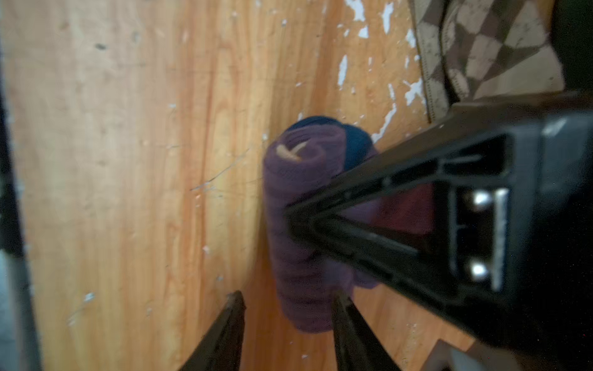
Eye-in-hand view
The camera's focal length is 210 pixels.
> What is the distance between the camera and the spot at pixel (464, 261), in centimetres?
Estimated at 6.9 centimetres.
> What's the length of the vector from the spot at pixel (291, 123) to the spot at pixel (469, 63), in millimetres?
Best guess: 128 millimetres.
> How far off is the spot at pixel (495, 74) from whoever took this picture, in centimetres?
Close to 15.2 centimetres.
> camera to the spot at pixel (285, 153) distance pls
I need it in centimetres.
About 9.4 centimetres.
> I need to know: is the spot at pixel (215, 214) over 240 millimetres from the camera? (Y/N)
N
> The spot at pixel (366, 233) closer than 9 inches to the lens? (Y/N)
Y
